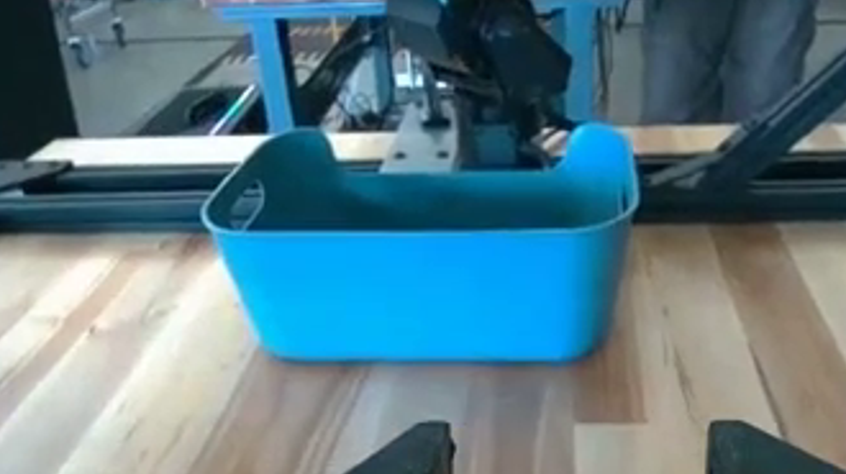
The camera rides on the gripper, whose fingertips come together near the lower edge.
- the blue-grey bin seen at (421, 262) ahead of fingertips along the approach axis (mm): 256
- the blue-grey bin offset left or right of the jaws (mm): 53 left
